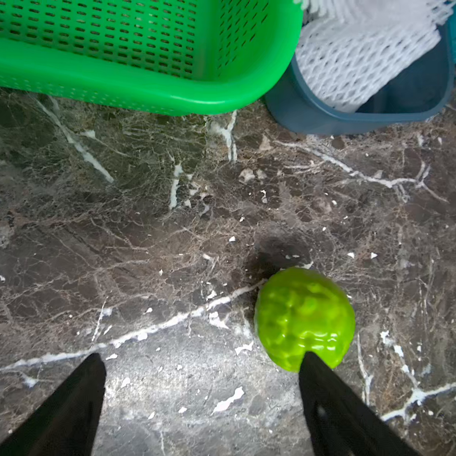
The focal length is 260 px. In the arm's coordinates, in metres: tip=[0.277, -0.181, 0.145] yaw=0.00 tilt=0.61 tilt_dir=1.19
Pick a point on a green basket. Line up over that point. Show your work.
Green basket: pixel (174, 57)
Spot straight below the gripper: (161, 298)
Offset right in the picture ≈ 0.008 m
Offset up in the picture ≈ 0.202 m
Picture right, in the arm's axes = (cos(yaw), sin(yaw)) = (cos(0.00), sin(0.00)) = (1.000, 0.000)
Picture up, in the arm's axes = (-sin(yaw), cos(yaw)) = (0.000, 1.000)
Move = offset right × picture right + offset up × picture up = 0.008 × (1.000, 0.000) + 0.202 × (0.000, 1.000) = (0.008, 0.202) m
New position = tip + move = (0.277, -0.181) + (0.008, 0.202) = (0.285, 0.021) m
Length of the move = √(0.008² + 0.202²) = 0.202 m
Lined up before the move (within 0.02 m)? 0.202 ≥ 0.02, so no
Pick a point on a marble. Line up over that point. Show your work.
Marble: pixel (15, 263)
Spot straight below the gripper: (161, 298)
Offset right in the picture ≈ -0.113 m
Offset up in the picture ≈ 0.030 m
Picture right, in the arm's axes = (cos(yaw), sin(yaw)) = (cos(0.00), sin(0.00)) = (1.000, 0.000)
Picture up, in the arm's axes = (-sin(yaw), cos(yaw)) = (0.000, 1.000)
Move = offset right × picture right + offset up × picture up = -0.113 × (1.000, 0.000) + 0.030 × (0.000, 1.000) = (-0.113, 0.030) m
New position = tip + move = (0.277, -0.181) + (-0.113, 0.030) = (0.164, -0.151) m
Length of the move = √((-0.113)² + 0.030²) = 0.117 m
Lined up before the move (within 0.02 m)? 0.117 ≥ 0.02, so no
